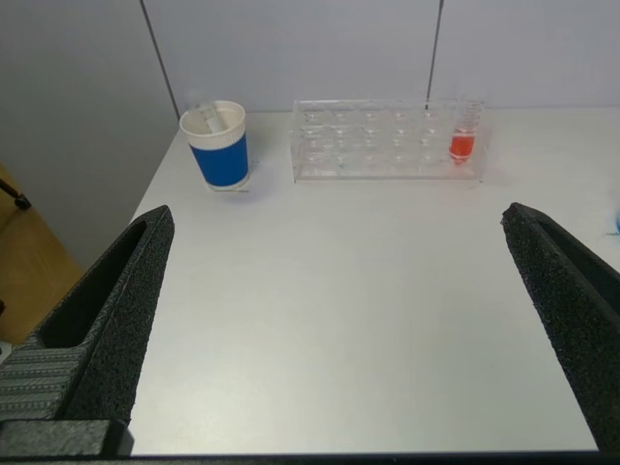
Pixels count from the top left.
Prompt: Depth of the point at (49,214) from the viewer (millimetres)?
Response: Around 996 millimetres

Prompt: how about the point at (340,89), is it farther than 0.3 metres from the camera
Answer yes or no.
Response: Yes

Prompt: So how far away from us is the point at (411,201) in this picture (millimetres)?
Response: Around 510 millimetres

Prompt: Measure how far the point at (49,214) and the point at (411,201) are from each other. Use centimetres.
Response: Around 89.5 centimetres

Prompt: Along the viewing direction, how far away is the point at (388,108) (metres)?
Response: Around 0.607 metres

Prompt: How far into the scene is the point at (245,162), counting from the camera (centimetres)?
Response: Around 53.6 centimetres

